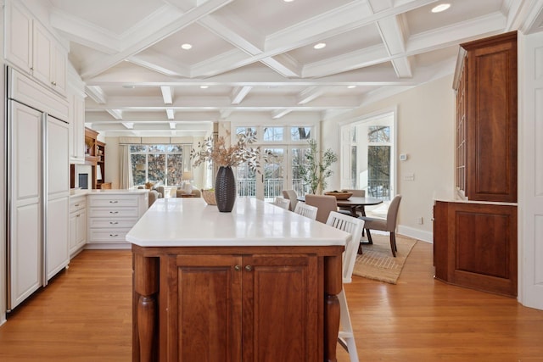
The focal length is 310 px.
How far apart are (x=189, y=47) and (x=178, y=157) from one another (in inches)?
344

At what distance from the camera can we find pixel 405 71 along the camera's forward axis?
4777 millimetres

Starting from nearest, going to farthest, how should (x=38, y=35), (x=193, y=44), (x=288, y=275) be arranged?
1. (x=288, y=275)
2. (x=38, y=35)
3. (x=193, y=44)

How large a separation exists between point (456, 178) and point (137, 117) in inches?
293

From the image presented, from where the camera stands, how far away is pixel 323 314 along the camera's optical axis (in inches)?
54.2

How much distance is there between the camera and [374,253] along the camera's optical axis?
14.4 feet

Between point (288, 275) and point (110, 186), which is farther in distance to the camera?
point (110, 186)

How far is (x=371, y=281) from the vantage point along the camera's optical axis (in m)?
3.28

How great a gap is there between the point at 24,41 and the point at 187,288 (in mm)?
2658

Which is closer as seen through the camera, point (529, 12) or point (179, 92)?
point (529, 12)

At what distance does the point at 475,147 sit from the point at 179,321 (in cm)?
303

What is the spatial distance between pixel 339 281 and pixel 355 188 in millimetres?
6656

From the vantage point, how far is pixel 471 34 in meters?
3.56

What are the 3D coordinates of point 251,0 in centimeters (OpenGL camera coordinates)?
(-19, 175, -301)

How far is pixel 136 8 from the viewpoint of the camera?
3123mm

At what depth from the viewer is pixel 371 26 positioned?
3576 mm

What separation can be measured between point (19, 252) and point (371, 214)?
709 cm

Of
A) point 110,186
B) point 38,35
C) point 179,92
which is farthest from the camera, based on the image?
point 110,186

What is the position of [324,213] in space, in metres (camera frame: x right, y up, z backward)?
(0.71, -0.43, -4.19)

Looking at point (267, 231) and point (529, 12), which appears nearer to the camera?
point (267, 231)

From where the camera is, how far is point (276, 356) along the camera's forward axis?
1.35 meters

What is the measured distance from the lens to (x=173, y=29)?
319cm

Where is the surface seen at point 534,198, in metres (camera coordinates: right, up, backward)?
(2.20, -0.15, -2.60)
